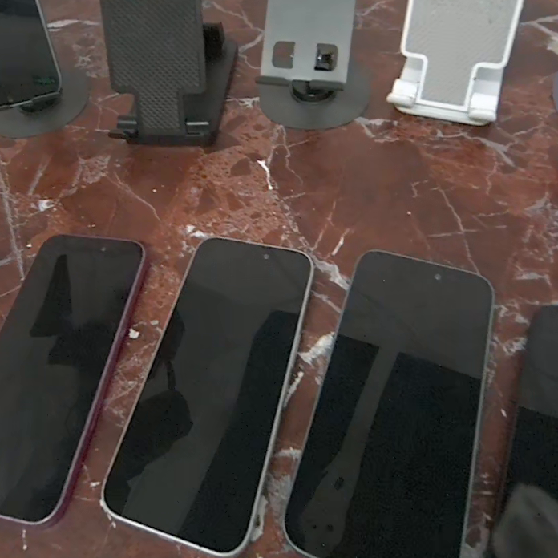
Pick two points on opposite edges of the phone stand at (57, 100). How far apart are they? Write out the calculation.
Physical size: about 8.2 cm
Edge pixels: (1, 136), (89, 81)
Apparent size = sqrt((89 - 1)^2 + (136 - 81)^2) = 104 px
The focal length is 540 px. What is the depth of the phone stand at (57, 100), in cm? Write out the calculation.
Distance = focal length * physical size / apparent size = 540 * 8.2 / 104 = 42.6 cm
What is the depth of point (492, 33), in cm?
33.8
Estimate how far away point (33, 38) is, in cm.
38.1
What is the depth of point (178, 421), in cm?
26.3
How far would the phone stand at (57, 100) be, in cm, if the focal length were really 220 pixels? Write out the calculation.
Distance = focal length * physical size / apparent size = 220 * 8.2 / 104 = 17.3 cm
